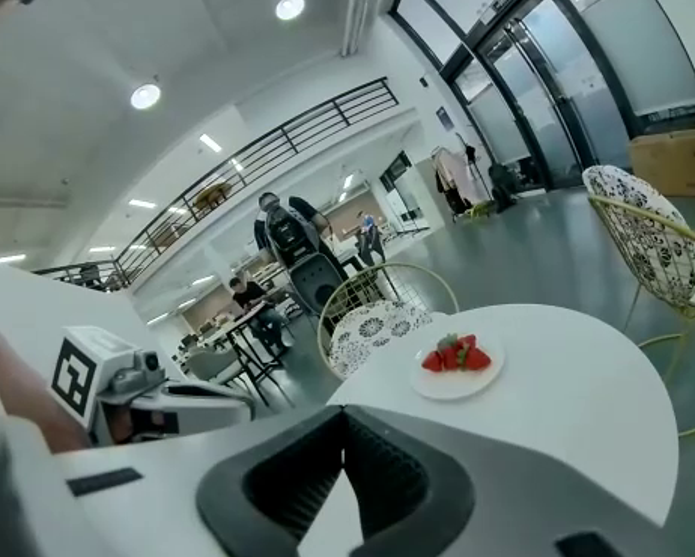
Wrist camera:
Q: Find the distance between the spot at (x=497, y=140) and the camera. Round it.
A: I'd estimate 330 centimeters.
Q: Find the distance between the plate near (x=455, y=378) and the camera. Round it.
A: I'd estimate 29 centimeters.
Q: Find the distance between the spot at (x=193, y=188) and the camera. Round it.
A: I'd estimate 436 centimeters.
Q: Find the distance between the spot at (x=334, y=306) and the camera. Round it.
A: I'd estimate 101 centimeters.
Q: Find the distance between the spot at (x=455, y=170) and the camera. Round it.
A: I'd estimate 388 centimeters.
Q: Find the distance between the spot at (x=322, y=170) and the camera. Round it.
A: I'd estimate 464 centimeters.
